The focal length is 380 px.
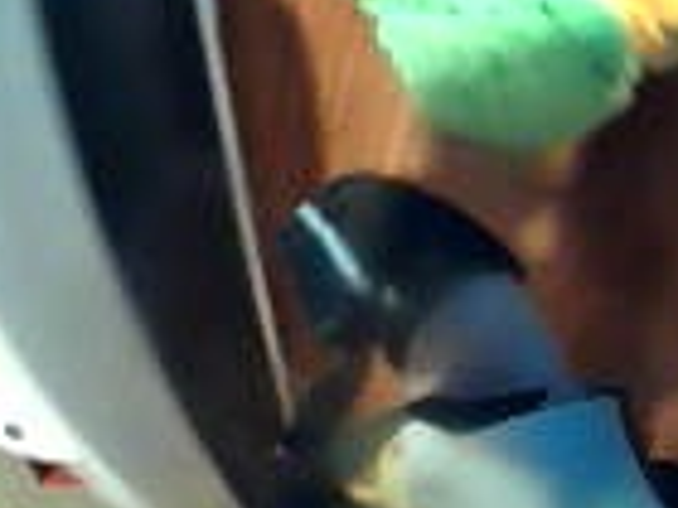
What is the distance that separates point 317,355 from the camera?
22.7 cm

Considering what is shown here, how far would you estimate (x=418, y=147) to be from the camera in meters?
0.130

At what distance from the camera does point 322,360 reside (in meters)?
0.228

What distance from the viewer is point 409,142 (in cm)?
13.0
